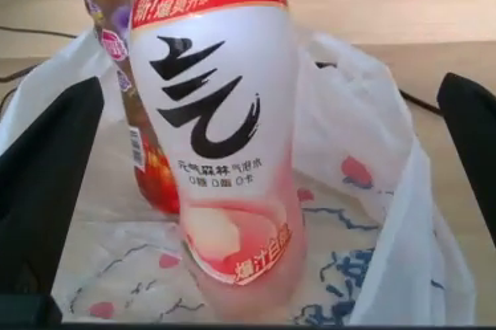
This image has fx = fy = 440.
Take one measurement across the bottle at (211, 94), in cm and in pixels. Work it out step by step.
Physical size ~ 5.6 cm
Endpoints: (143, 98), (294, 91)
Size in pixels = sqrt((294 - 143)**2 + (98 - 91)**2) = 151 px
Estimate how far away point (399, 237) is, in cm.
21.5
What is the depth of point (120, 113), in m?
0.330
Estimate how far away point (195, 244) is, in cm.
20.6
